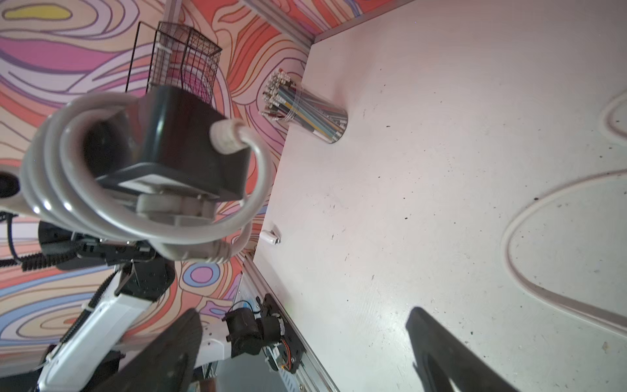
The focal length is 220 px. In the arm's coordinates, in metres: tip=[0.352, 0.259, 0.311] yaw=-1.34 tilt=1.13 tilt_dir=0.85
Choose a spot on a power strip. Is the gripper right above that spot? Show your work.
Power strip: at (183, 136)
Spot straight below the gripper: (488, 300)
Gap right in the image ≈ -0.009 m
Gap up in the image ≈ 0.067 m
Image right, in the arm's axes = (cos(yaw), sin(yaw)) = (cos(-1.34), sin(-1.34)) = (0.229, -0.973)
Image up, in the arm's axes = (-sin(yaw), cos(yaw)) = (0.973, 0.229)
Move = gap right × image right + gap up × image up = -0.009 × (0.229, -0.973) + 0.067 × (0.973, 0.229) = (0.063, 0.024) m
Target = tip + move = (0.352, 0.259) + (0.063, 0.024) = (0.415, 0.283) m
Distance to move = √(0.063² + 0.024²) = 0.067 m
Lined up (within 0.02 m)? 0.067 ≥ 0.02, so no
